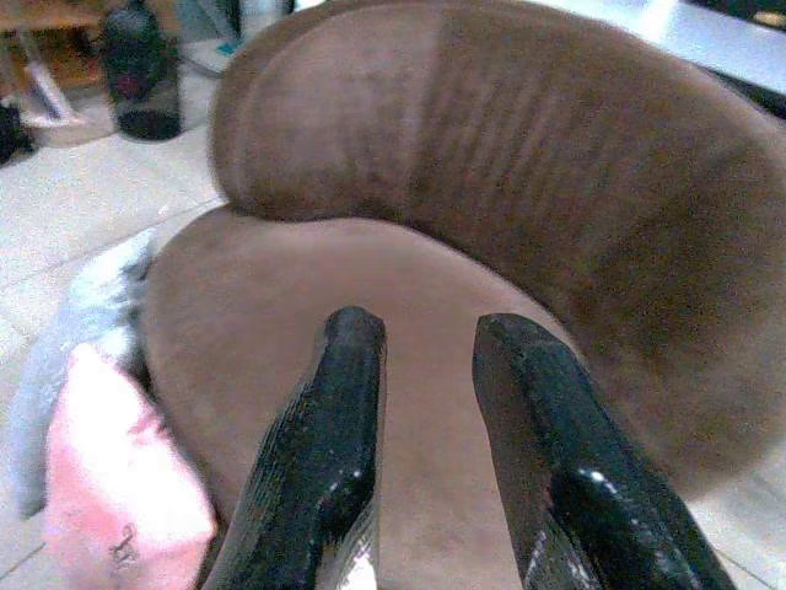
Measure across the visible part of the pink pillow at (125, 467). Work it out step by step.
Real span ≈ 15.5 cm
Opposite edges: (48, 467), (189, 467)
Span in pixels = 189 − 48 = 141 px
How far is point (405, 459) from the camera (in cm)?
51.1
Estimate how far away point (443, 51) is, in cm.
72.7
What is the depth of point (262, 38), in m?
0.69
